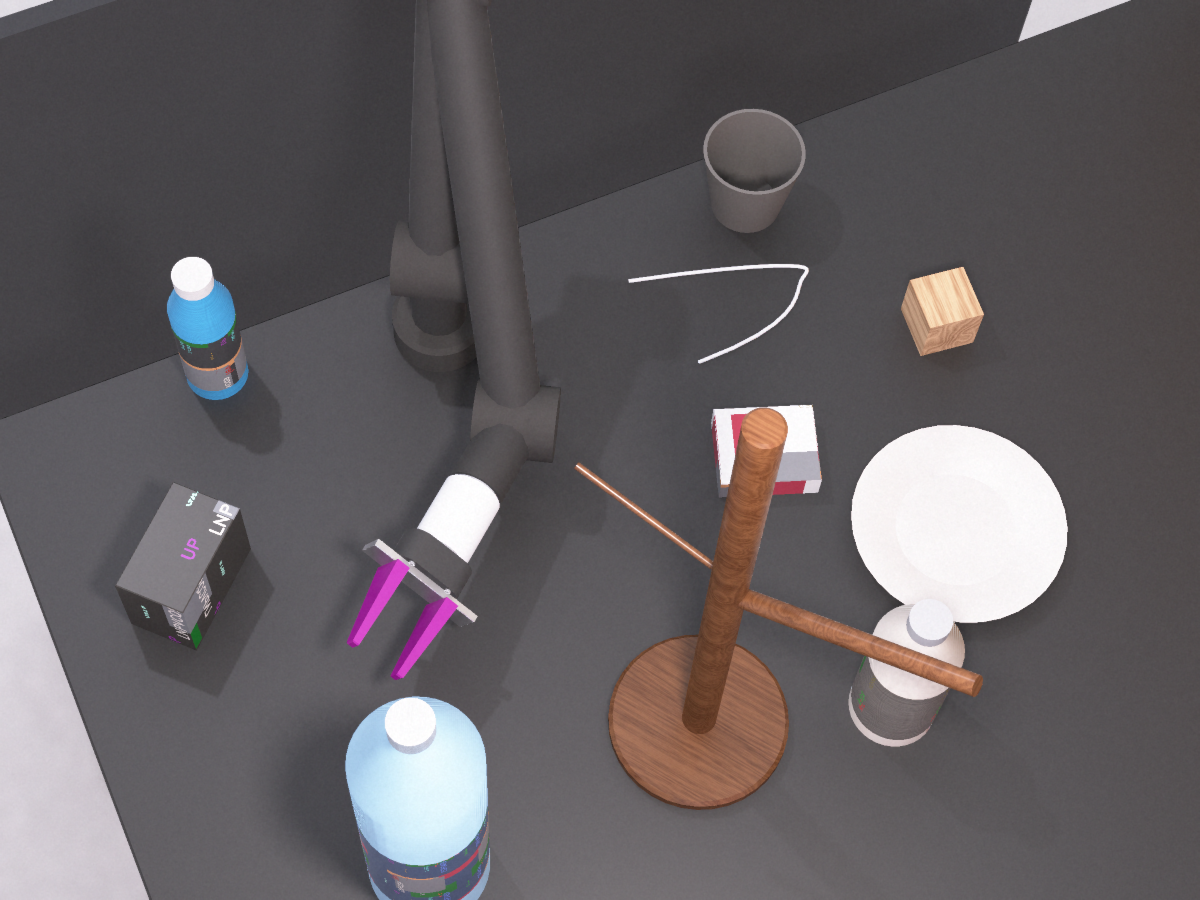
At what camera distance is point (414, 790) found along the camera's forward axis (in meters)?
1.32

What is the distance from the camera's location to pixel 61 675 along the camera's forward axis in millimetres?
2574

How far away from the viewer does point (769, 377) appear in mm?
1754

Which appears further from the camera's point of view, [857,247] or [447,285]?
[857,247]

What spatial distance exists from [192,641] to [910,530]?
0.56m

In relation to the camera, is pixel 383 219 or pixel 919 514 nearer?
pixel 919 514

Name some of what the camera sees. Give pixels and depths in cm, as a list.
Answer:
- cup [751, 166]: 182.6 cm
- cube [942, 311]: 173.4 cm

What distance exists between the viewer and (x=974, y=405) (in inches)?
68.88

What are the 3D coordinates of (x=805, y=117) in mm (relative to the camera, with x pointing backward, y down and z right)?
(-2414, -370, 228)

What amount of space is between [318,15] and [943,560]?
72.0 cm

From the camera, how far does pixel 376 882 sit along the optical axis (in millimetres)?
1509

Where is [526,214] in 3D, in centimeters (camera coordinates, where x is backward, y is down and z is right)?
(-233.1, -25.3, -7.9)

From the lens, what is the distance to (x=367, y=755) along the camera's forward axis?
1331 millimetres

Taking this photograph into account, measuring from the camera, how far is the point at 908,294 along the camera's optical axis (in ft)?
5.77

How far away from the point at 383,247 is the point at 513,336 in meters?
0.69

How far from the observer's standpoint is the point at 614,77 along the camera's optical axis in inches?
85.67

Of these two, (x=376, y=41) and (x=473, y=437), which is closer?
(x=473, y=437)

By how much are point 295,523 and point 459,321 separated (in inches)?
8.05
